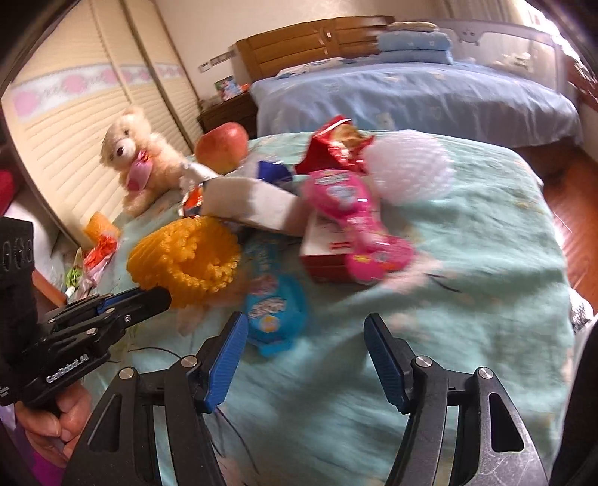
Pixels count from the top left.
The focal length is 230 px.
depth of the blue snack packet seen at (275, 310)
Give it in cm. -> 13.2 centimetres
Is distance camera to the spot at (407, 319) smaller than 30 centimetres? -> yes
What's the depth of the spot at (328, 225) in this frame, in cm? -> 14.8 centimetres
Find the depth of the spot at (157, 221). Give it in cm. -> 31.8 centimetres
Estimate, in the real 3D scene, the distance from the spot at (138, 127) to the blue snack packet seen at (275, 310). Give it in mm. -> 438 millimetres
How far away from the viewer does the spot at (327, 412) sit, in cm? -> 9.9 centimetres
